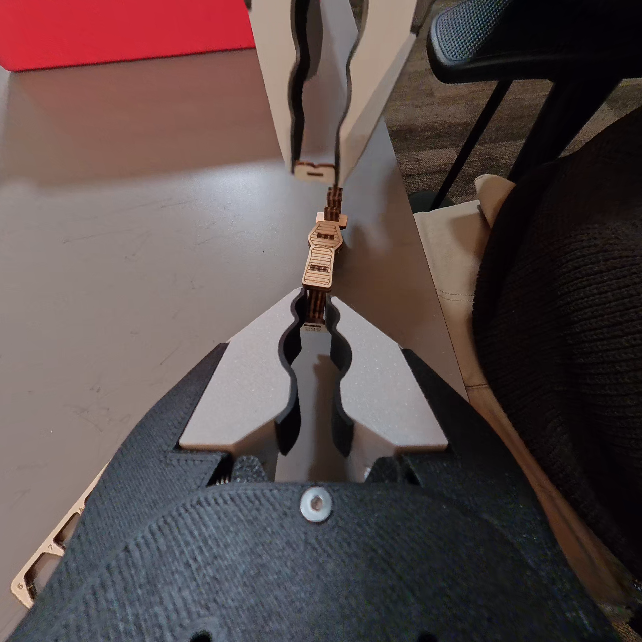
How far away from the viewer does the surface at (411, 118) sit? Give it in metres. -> 1.213 metres
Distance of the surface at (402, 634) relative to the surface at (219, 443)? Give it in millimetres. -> 47 millimetres
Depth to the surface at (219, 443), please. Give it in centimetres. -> 6.4 centimetres
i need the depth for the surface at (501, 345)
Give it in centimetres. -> 20.9 centimetres
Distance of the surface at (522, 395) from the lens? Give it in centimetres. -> 19.9 centimetres
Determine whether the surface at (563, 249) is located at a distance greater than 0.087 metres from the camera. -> Yes
